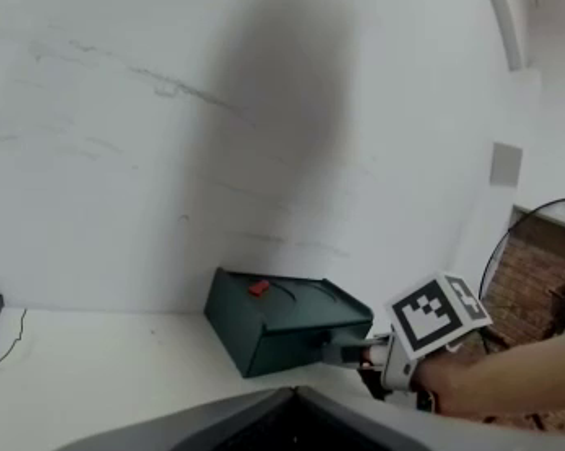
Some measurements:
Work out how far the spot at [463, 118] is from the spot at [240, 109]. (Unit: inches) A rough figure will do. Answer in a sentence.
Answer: That's roughly 30 inches.
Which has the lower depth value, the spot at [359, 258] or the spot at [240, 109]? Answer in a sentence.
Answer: I'd say the spot at [240, 109].
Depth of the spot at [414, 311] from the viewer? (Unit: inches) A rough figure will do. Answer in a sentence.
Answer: I'd estimate 8 inches.
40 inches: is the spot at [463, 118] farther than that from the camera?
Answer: Nope.
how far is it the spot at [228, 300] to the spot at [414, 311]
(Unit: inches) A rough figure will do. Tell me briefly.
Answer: Around 9 inches, point to point.
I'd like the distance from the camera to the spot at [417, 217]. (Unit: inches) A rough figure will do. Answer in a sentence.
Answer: It's roughly 26 inches from the lens.
